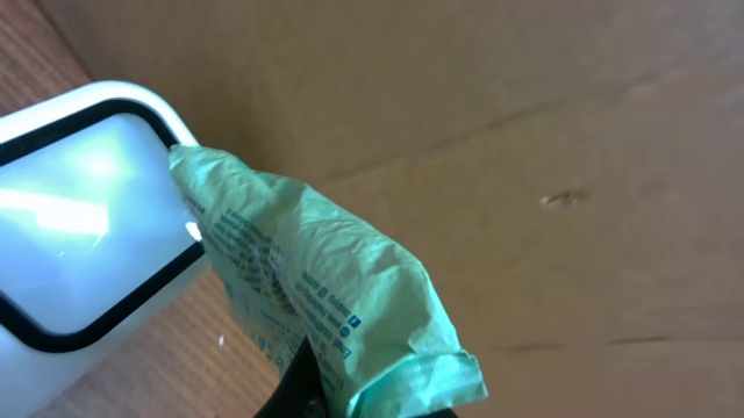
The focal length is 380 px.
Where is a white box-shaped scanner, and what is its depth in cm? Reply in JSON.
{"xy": [81, 232], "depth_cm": 13.8}
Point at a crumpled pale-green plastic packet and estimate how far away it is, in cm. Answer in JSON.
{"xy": [314, 279], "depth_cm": 7.9}
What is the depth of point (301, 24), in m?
0.177
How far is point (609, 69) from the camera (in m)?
0.143
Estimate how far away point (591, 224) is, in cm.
17.6
